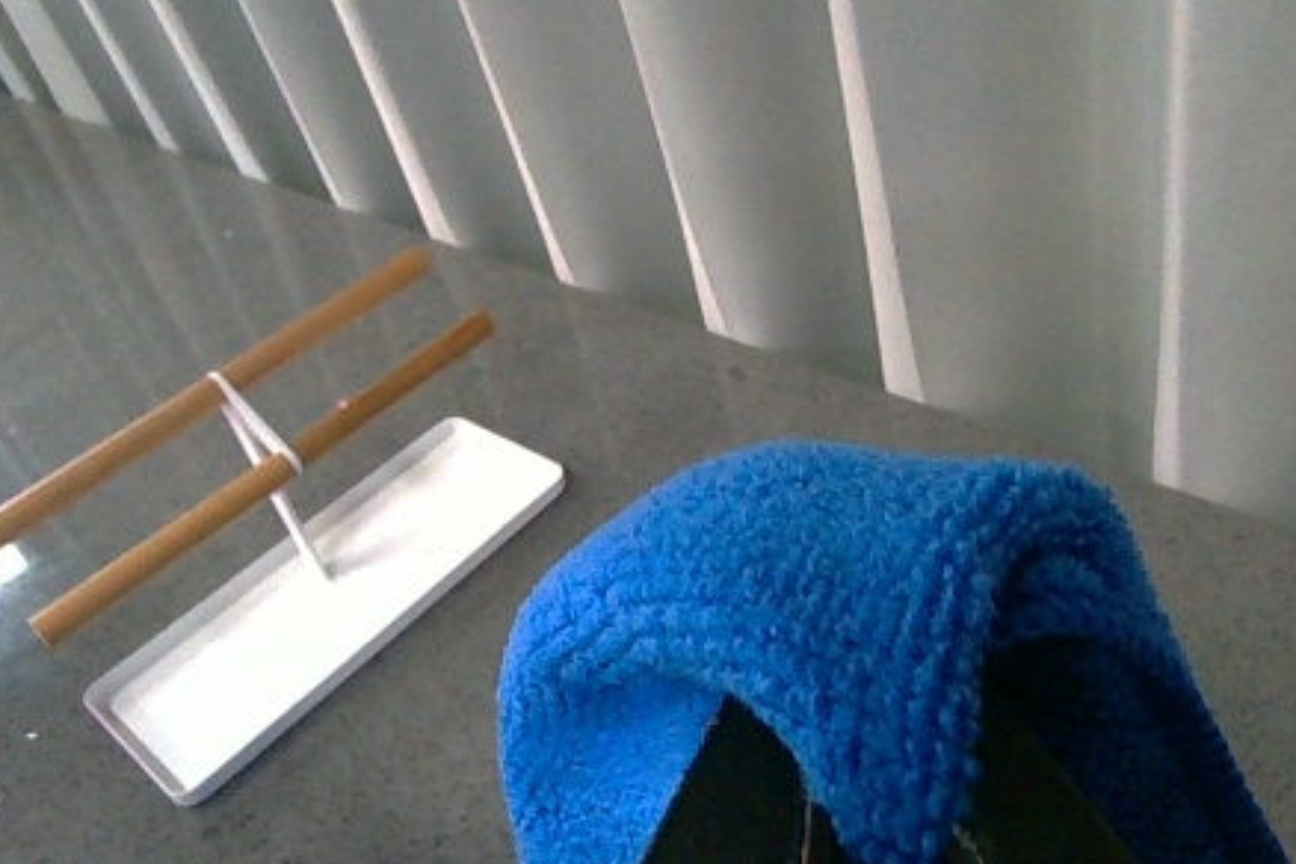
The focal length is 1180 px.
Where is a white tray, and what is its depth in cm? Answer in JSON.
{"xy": [214, 690], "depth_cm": 58.7}
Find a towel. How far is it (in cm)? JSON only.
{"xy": [838, 587], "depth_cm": 8.5}
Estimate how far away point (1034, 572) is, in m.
0.093
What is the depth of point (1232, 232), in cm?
48.6
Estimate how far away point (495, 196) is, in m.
0.900
